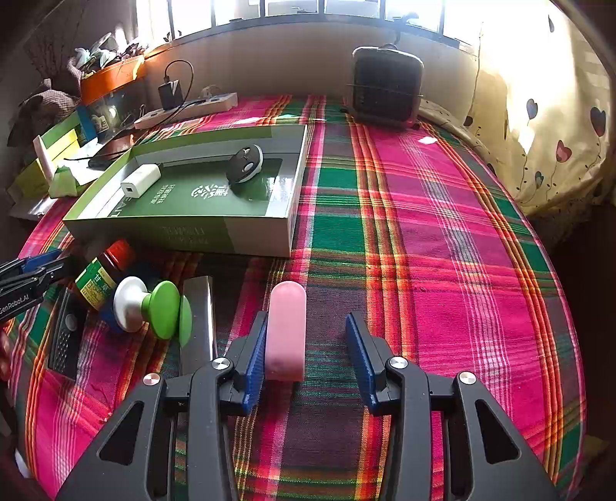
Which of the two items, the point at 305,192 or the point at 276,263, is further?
the point at 305,192

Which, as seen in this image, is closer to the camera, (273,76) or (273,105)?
(273,105)

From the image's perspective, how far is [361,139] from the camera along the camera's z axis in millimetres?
278

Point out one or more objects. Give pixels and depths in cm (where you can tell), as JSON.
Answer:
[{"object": "white charger", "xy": [141, 180], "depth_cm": 19.8}, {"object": "black speaker", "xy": [385, 90], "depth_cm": 27.3}, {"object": "pink block", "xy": [287, 329], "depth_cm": 10.2}, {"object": "black remote", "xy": [65, 335]}, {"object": "green box", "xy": [180, 235], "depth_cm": 14.3}, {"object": "brown bottle", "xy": [102, 276]}]

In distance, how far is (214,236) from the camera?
142 millimetres

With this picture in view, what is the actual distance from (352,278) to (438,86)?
55.7 centimetres

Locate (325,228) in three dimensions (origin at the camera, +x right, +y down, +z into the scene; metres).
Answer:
(0.014, -0.022, 0.171)

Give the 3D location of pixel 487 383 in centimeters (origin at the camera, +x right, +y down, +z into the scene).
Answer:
(10.7, 7.4, 9.5)

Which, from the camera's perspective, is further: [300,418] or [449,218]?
[449,218]

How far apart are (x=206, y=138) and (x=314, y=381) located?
25.8cm

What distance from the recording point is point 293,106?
15.17 inches

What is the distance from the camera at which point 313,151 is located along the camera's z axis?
251 mm

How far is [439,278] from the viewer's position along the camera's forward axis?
0.143 metres

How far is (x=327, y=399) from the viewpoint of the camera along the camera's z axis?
0.330 feet

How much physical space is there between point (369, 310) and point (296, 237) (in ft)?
0.234

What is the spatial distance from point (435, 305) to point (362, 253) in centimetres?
6.0

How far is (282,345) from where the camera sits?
97 mm

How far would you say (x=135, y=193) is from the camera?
0.199m
